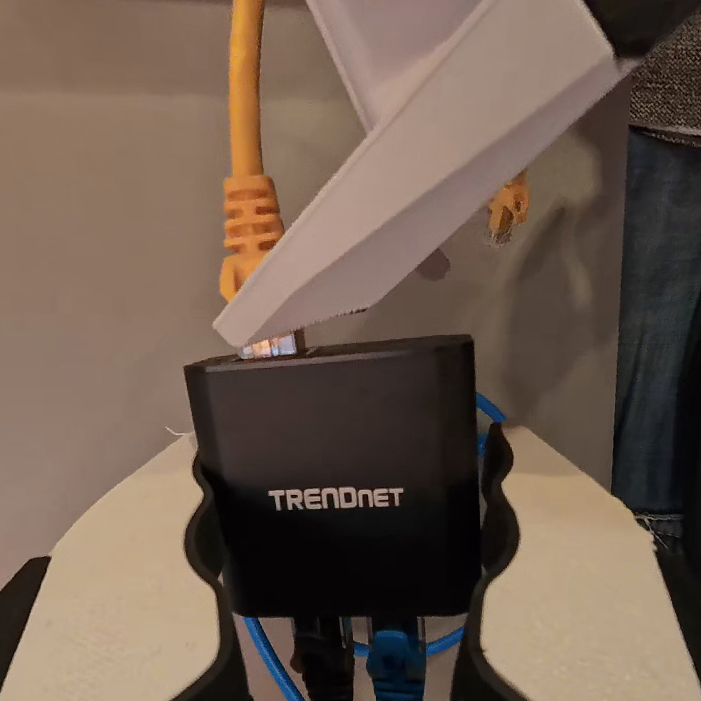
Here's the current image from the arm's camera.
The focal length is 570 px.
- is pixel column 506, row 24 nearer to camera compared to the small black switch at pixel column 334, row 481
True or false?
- True
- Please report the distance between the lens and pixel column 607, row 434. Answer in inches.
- Depth: 12.4 inches.
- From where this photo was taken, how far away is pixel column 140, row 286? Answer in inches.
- That's 10.8 inches.
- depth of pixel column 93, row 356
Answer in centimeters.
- Approximately 26.9 centimeters.
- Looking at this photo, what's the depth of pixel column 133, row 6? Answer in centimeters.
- It's 28.1 centimeters away.
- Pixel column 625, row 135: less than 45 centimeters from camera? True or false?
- True
